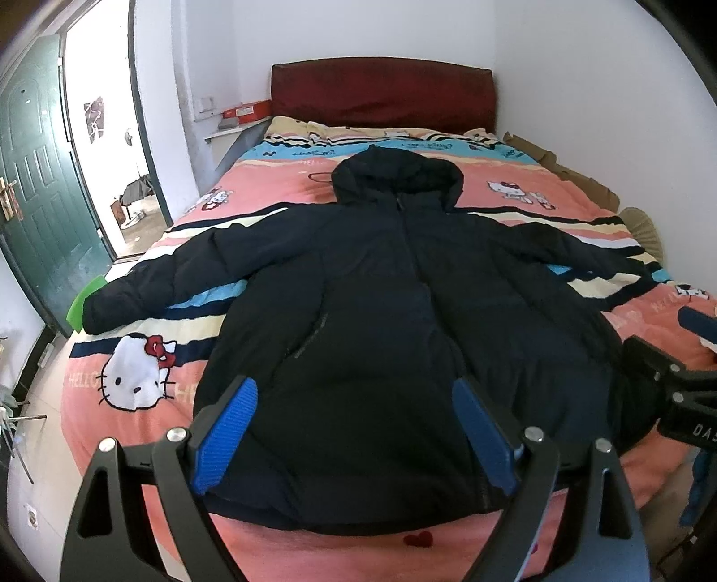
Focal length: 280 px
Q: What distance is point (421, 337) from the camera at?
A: About 272mm.
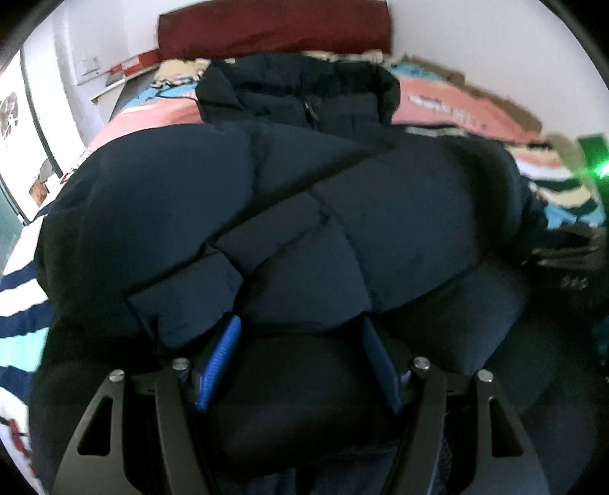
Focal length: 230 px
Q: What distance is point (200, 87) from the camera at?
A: About 234mm.
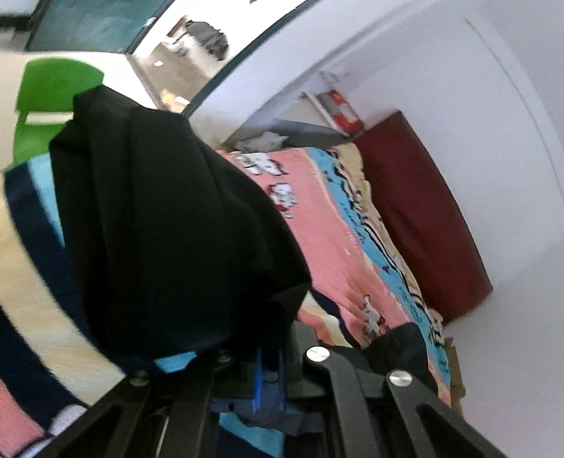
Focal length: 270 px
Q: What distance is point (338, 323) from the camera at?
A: About 497mm.
